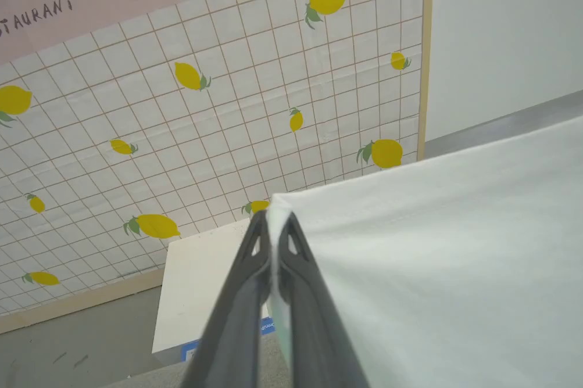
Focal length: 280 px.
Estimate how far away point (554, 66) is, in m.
0.834
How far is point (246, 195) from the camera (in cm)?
69.8
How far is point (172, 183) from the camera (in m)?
0.645
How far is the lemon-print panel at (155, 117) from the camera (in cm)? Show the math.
Actual size ≈ 46.8 cm
Edge pixels: (120, 23), (199, 232)
Size in pixels = √((199 − 120)² + (232 − 23)²) = 223 px
Depth = focal length × actual size / size in pixels = 280 × 46.8 / 223 = 58.8 cm
